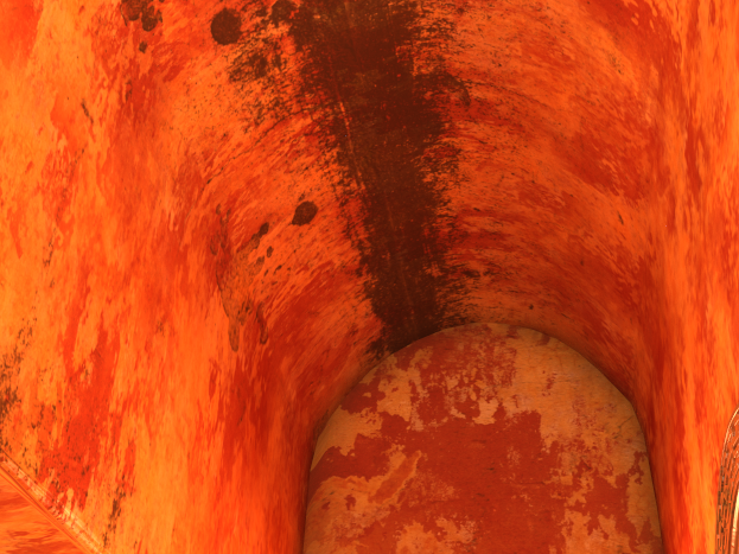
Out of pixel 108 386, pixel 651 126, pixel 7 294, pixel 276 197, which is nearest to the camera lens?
pixel 7 294

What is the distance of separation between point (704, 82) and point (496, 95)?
5.87ft

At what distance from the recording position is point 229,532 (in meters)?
4.65

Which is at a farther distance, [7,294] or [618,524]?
[618,524]

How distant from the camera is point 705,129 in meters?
3.41

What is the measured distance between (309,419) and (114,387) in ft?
8.71

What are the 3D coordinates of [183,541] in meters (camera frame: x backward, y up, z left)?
(-4.08, -1.02, 0.68)

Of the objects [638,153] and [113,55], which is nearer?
[113,55]

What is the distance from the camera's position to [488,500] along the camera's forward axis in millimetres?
5889

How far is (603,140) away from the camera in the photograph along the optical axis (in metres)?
4.73

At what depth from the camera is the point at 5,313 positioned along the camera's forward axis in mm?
2976

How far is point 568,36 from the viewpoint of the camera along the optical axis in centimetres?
448

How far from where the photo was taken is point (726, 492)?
10.6 feet

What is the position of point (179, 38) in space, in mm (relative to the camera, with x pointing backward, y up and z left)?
(-4229, 907, 712)

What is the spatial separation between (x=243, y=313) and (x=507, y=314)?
2049mm

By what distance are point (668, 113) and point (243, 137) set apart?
6.17ft

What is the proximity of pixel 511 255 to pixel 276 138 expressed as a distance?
1741mm

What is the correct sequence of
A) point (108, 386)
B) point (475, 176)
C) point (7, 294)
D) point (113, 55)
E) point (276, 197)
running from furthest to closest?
point (475, 176) → point (276, 197) → point (113, 55) → point (108, 386) → point (7, 294)

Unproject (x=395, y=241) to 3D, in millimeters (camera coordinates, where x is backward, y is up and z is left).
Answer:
(-5913, 202, -152)

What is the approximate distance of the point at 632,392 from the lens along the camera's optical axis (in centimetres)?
597

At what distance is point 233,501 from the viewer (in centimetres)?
474

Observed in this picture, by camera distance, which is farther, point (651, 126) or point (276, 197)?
point (276, 197)

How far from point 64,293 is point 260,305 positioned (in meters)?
2.03
